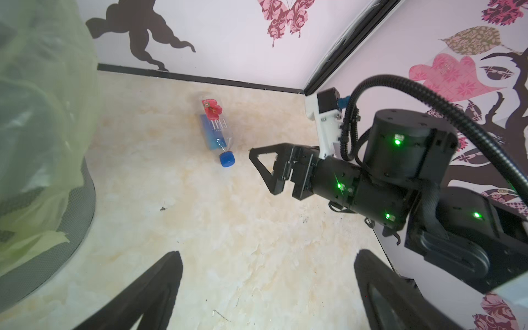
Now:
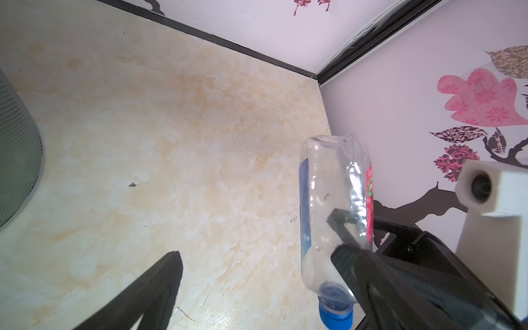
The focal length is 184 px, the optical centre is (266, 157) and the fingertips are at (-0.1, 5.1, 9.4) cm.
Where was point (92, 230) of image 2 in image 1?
[137, 249]
